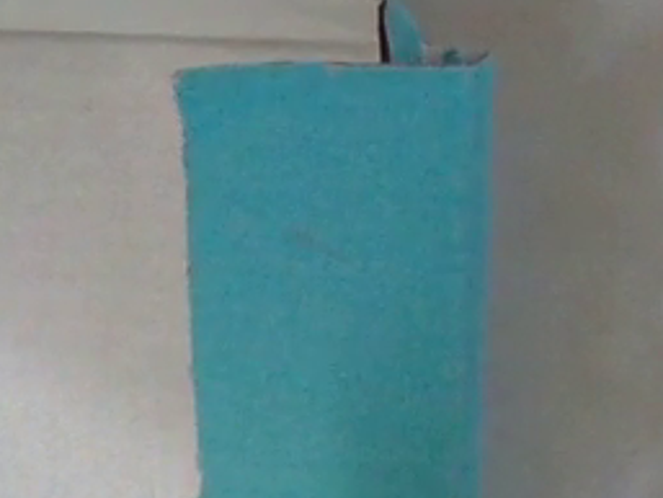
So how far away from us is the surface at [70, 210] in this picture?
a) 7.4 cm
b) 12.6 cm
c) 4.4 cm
b
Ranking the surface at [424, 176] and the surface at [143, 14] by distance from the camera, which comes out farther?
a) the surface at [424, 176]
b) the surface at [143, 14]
b
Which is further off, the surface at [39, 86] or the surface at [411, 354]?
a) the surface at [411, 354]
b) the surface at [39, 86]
b
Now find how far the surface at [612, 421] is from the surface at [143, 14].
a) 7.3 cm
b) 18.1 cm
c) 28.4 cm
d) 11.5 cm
a
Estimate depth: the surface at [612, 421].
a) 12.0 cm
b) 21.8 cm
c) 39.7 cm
a
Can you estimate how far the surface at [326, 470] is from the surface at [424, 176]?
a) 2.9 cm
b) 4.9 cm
a
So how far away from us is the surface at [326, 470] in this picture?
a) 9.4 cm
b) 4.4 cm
a
